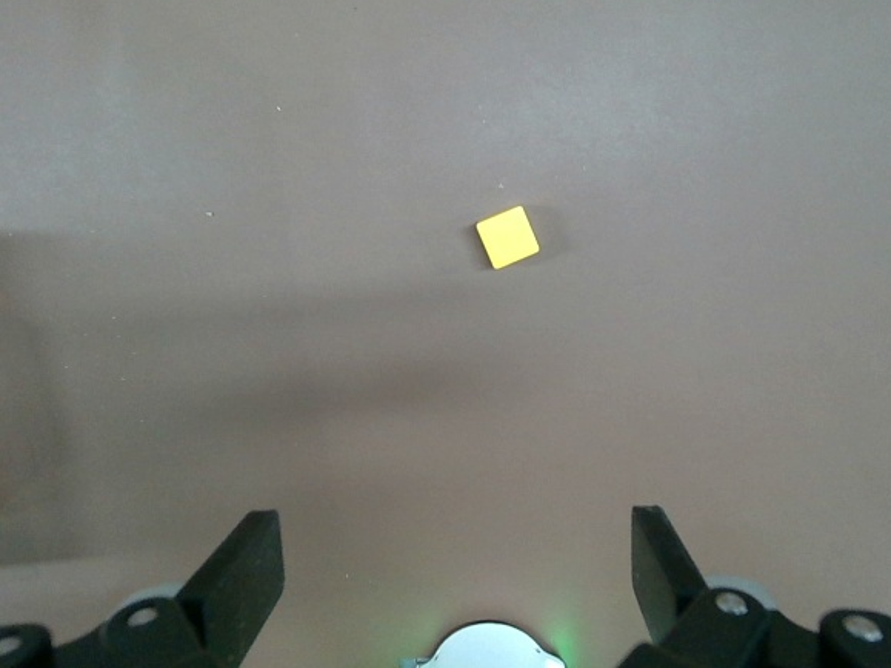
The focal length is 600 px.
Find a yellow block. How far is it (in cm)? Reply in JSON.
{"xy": [508, 237], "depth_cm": 61.0}
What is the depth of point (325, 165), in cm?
63.0
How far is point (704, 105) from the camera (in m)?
0.615
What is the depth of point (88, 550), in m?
0.721
